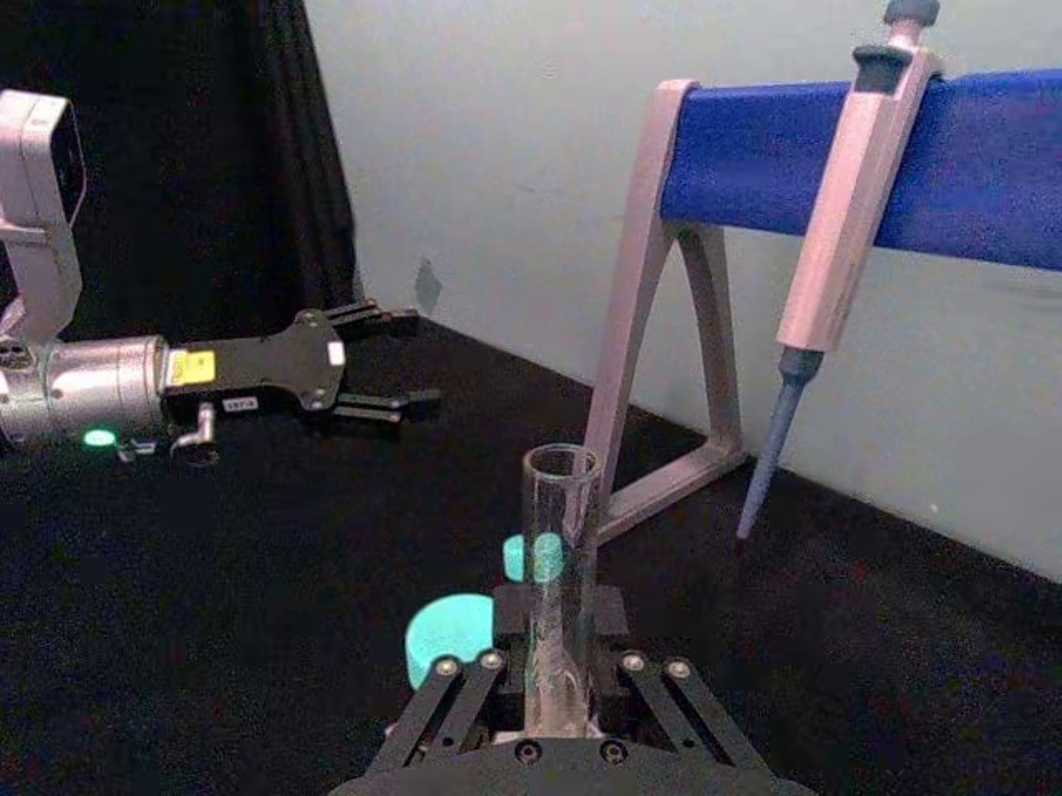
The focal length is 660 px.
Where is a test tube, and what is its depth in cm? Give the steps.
Pixel: (573, 579)
Edges: (531, 590), (593, 590)
Span in the image = 593 − 531 = 62 px
Real span ≈ 1.3 cm
Distance = focal length × real span / span in the image = 660 × 1.3 / 62 = 13.8 cm
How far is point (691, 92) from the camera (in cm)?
34.9
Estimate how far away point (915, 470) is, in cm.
42.4
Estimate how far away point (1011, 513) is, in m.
0.39
